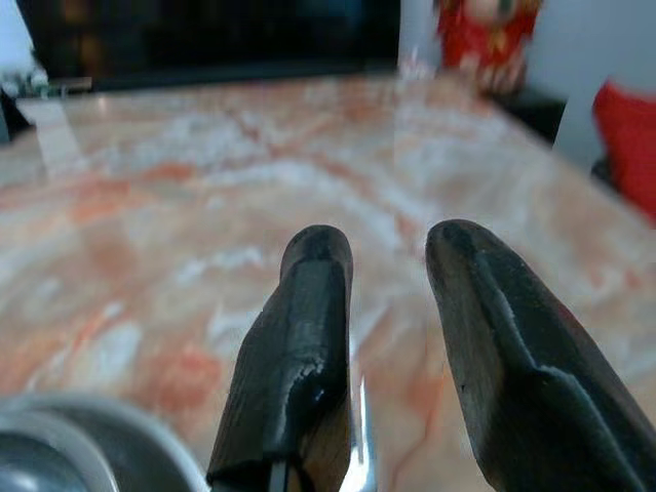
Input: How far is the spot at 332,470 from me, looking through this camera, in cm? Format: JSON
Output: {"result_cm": 6.6}
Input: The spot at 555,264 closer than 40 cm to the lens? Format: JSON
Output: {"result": true}
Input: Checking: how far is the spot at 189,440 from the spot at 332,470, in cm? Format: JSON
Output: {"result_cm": 14.7}
